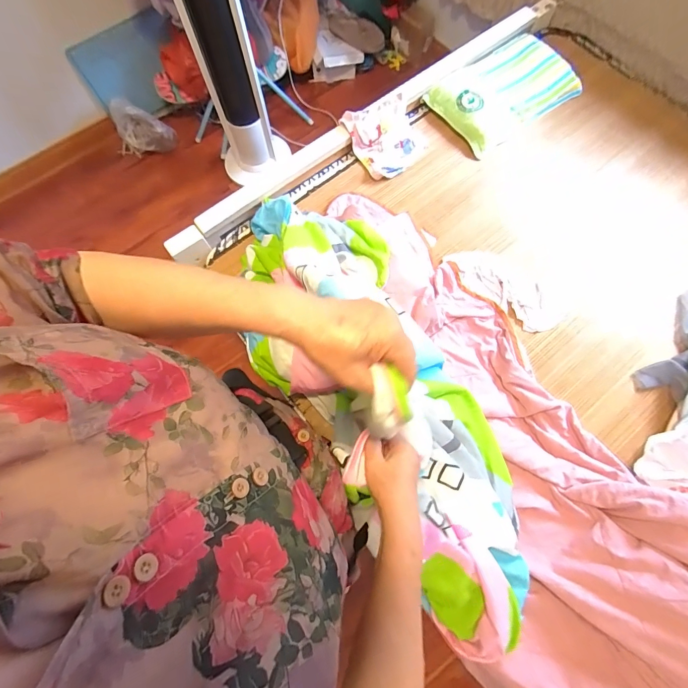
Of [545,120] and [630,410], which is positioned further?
[545,120]

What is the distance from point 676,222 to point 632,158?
0.748 ft

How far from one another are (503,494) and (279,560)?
65.0 cm

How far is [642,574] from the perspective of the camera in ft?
2.17

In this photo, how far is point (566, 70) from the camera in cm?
115.6

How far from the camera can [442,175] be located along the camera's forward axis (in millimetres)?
1077

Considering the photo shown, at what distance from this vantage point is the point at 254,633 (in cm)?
18.9

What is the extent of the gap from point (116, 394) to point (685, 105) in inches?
65.37

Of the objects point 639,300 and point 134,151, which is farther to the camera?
point 134,151

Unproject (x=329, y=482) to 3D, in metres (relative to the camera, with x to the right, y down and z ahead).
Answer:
(-0.014, 0.139, 0.363)

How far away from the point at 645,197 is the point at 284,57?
4.815 feet

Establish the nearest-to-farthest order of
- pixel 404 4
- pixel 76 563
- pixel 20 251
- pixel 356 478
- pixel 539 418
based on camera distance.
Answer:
pixel 76 563, pixel 20 251, pixel 356 478, pixel 539 418, pixel 404 4

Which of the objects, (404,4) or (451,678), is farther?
(404,4)

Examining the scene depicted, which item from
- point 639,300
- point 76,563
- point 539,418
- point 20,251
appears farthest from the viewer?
point 639,300

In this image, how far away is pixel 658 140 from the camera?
3.555ft

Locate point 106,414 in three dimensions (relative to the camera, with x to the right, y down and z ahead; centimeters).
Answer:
(-13.6, 4.0, 20.7)

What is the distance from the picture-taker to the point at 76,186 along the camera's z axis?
1644mm

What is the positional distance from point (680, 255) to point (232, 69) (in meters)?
1.67

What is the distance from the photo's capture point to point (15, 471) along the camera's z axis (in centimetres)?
17.3

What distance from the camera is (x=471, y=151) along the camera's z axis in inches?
43.26

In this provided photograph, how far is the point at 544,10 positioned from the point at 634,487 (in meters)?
1.49

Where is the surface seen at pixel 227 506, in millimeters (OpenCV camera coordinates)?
(-74, 103, 229)

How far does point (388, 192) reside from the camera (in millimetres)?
1063
